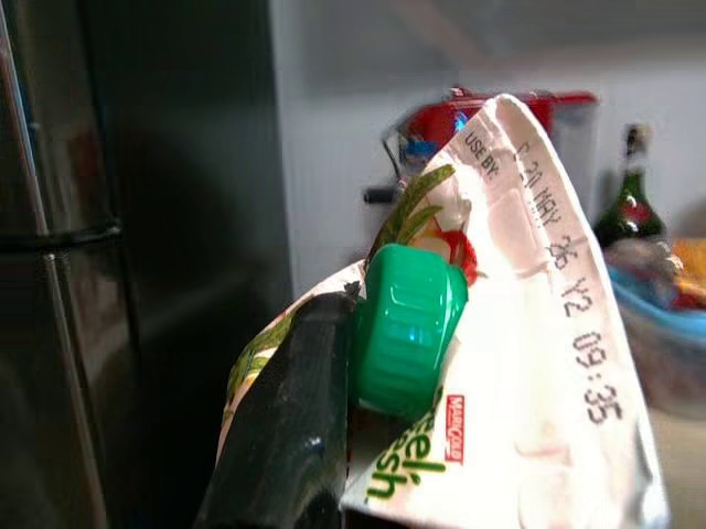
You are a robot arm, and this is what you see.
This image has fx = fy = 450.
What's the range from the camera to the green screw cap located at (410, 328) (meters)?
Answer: The distance from the camera to the green screw cap located at (410, 328) comes out to 0.072 meters.
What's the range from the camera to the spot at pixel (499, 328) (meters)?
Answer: The distance from the camera to the spot at pixel (499, 328) comes out to 0.083 meters.
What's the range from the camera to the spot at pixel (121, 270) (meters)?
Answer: The distance from the camera to the spot at pixel (121, 270) comes out to 0.362 meters.
